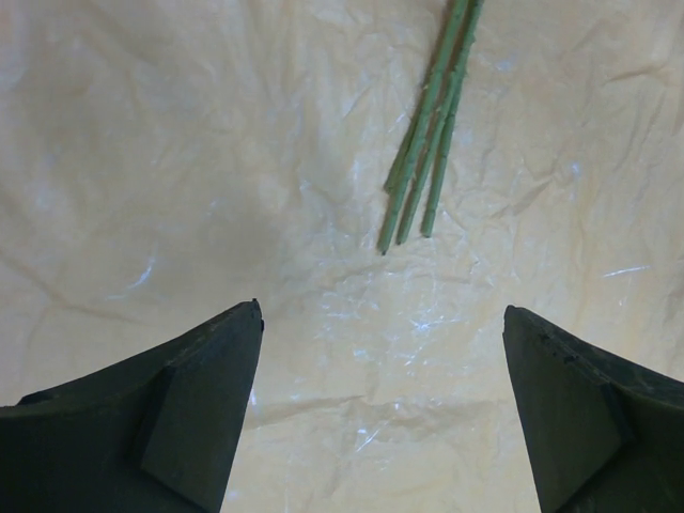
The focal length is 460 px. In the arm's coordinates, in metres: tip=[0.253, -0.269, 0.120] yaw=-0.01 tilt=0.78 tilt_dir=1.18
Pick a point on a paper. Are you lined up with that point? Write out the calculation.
Paper: at (170, 134)
Where the gripper would land if it went straight down: (315, 265)
Offset right in the picture ≈ -0.065 m
Offset up in the picture ≈ 0.063 m
Picture right, in the arm's axes = (cos(yaw), sin(yaw)) = (cos(-0.01), sin(-0.01)) = (1.000, -0.010)
Picture up, in the arm's axes = (-sin(yaw), cos(yaw)) = (0.010, 1.000)
Move = offset right × picture right + offset up × picture up = -0.065 × (1.000, -0.010) + 0.063 × (0.010, 1.000) = (-0.064, 0.064) m
Goal = tip + move = (0.253, -0.269) + (-0.064, 0.064) = (0.189, -0.205) m
Length of the move = √((-0.064)² + 0.064²) = 0.091 m
Lined up (within 0.02 m)? 0.091 ≥ 0.02, so no
